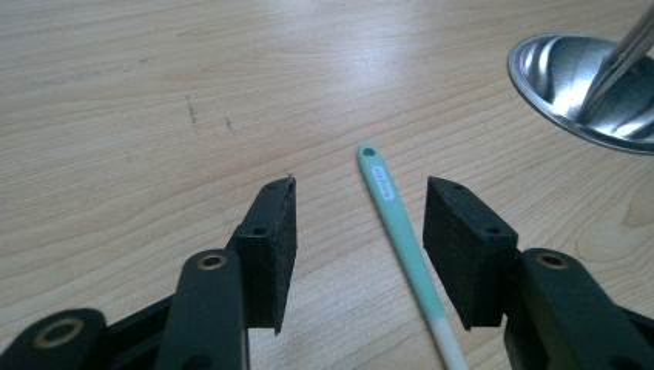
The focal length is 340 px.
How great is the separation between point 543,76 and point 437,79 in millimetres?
85

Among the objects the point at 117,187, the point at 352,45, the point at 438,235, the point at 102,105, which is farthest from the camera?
the point at 352,45

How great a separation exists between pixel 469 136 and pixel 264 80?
153mm

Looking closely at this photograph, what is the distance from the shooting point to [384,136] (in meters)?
0.224

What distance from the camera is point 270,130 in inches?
8.72

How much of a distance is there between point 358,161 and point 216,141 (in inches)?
3.59

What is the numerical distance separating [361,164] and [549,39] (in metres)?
0.235

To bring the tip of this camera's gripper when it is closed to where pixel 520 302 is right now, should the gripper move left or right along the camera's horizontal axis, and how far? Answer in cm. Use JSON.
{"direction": "right", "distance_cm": 3.0}

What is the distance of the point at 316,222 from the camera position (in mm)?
183

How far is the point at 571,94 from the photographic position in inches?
9.80

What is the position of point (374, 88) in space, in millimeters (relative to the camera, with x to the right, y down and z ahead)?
(35, -73, 252)

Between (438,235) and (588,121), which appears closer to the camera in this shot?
(438,235)

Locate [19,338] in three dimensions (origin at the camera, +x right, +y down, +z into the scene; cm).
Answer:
(-4.8, 2.4, 5.2)

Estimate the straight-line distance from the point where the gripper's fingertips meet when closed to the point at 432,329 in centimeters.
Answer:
7.9

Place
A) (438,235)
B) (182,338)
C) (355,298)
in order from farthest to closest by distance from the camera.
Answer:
1. (355,298)
2. (438,235)
3. (182,338)

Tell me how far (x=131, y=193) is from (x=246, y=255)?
148 millimetres

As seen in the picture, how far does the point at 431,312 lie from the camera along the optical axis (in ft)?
0.506

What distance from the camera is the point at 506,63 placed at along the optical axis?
0.280 meters

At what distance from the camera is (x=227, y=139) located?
0.705 ft

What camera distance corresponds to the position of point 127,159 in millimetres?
202

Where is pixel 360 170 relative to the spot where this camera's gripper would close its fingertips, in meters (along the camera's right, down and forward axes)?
(0.010, -0.017, 0.092)

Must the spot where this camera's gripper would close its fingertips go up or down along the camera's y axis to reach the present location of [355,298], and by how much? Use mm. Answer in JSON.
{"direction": "down", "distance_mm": 47}

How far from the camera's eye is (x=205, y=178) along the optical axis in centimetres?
19.7

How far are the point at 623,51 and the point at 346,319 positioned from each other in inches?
10.85

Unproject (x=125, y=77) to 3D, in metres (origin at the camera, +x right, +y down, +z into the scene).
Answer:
(-0.149, -0.079, 0.246)

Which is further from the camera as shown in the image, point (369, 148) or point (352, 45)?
point (352, 45)

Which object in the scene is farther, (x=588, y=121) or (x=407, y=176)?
(x=588, y=121)
